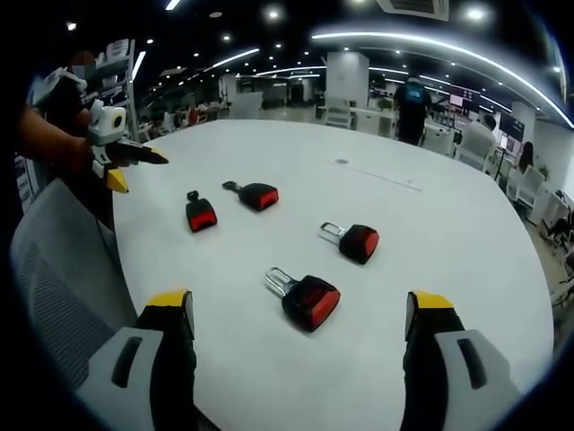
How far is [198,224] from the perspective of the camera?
0.295 m

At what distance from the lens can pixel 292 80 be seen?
4.907 metres

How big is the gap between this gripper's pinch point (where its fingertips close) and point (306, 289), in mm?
63

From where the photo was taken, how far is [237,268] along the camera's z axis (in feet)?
0.787

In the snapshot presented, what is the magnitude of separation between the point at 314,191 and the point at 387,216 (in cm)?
16.5

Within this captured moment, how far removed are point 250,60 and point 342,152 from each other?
6415mm

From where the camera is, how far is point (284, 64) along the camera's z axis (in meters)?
4.646

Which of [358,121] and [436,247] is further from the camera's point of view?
[358,121]

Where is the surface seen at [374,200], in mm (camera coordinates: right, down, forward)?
(175, -27, 385)

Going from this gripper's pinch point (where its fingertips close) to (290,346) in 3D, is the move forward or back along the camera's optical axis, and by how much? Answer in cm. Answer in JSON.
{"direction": "forward", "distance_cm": 2.8}

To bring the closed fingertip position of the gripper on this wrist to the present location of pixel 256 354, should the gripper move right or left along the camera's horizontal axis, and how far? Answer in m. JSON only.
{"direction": "left", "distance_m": 0.039}

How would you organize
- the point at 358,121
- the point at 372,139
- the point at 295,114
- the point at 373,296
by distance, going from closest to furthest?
the point at 373,296
the point at 372,139
the point at 358,121
the point at 295,114

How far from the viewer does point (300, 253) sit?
0.864 feet

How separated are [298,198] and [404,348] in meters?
0.325

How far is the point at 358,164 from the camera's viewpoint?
0.570 m

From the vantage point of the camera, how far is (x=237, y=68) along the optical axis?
4794mm

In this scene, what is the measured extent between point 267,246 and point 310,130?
0.899 meters

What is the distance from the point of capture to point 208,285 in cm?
21.2

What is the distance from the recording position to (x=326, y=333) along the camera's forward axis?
165 mm

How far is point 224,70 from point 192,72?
114.7 centimetres

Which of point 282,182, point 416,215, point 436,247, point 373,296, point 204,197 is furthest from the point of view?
point 282,182

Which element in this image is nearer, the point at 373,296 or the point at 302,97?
the point at 373,296

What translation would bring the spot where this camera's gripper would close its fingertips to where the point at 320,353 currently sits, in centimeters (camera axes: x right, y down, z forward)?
(2.2, 7.4, 2.1)

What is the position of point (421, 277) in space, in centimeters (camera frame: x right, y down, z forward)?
(17.9, 9.0, 21.3)

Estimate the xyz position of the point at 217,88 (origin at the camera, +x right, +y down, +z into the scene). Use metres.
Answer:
(-2.532, -4.157, 4.995)

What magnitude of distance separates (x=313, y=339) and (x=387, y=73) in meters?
6.028

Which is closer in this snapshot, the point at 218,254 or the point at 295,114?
the point at 218,254
